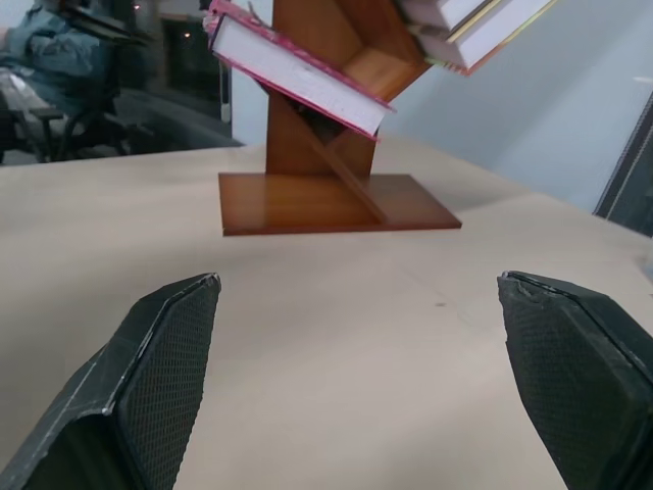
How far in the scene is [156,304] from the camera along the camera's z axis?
0.077 m

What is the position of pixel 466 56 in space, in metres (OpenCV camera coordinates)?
(0.133, -0.169, 0.357)

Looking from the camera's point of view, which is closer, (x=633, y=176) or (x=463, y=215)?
(x=463, y=215)

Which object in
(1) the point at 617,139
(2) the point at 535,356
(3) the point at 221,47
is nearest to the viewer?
(2) the point at 535,356

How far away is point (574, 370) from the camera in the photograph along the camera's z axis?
6.9 centimetres

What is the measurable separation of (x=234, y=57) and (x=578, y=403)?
0.340m

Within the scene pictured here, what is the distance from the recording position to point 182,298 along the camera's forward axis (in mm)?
81

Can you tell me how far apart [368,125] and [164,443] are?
0.356 meters

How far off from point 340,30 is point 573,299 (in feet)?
1.830

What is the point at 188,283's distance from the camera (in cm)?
9.0

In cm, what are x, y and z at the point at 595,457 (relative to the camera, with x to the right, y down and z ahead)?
(4.5, 3.4, 6.4)

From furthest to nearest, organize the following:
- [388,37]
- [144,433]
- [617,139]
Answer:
[617,139]
[388,37]
[144,433]

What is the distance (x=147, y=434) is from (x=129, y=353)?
1.3cm

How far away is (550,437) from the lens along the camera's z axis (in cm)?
7.6

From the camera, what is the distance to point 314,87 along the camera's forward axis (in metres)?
0.356

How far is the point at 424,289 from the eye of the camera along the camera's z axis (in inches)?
15.45

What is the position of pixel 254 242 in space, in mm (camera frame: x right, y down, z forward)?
(-70, -4, 442)

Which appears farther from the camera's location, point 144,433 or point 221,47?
point 221,47

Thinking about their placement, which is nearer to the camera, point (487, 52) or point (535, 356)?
point (535, 356)

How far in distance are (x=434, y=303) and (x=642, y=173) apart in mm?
631

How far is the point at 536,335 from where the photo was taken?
8.3cm

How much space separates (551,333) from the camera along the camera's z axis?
0.077m

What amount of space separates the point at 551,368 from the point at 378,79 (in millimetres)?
445
